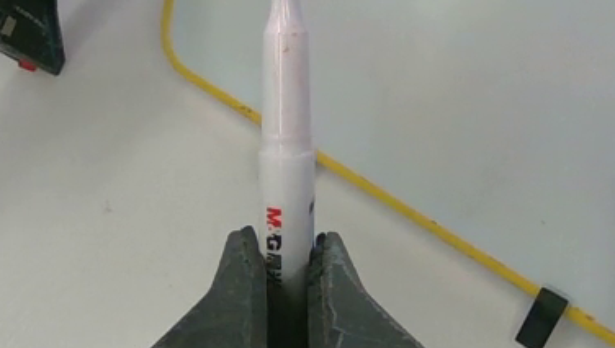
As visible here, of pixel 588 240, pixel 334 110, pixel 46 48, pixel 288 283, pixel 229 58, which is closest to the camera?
pixel 288 283

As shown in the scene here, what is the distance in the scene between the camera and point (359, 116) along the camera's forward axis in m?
0.35

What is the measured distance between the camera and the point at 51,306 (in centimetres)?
37.6

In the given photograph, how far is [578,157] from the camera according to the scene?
0.30m

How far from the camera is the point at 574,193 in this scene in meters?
0.30

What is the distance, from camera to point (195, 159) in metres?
0.41

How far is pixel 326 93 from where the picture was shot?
360mm

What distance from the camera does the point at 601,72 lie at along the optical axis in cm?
28.0

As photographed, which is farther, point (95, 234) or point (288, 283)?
point (95, 234)

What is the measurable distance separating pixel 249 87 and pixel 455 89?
0.12m

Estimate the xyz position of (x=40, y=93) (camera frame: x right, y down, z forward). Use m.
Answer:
(-0.169, -0.051, 0.444)

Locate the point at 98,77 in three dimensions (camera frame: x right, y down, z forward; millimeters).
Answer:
(-132, -61, 446)

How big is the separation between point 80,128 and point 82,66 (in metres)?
0.05

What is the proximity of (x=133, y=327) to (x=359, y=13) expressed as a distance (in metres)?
0.20

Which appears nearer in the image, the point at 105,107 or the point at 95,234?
the point at 95,234

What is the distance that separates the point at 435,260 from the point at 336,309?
0.28m

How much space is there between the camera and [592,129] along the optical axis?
290mm

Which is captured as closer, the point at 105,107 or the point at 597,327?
the point at 597,327

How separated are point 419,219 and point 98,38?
0.25 m

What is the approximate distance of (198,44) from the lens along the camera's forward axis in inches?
15.72

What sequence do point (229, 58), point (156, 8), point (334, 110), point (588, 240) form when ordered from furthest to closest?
1. point (156, 8)
2. point (229, 58)
3. point (334, 110)
4. point (588, 240)

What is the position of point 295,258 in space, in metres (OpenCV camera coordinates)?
(-0.002, 0.014, 0.120)

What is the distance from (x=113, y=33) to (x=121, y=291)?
180 mm
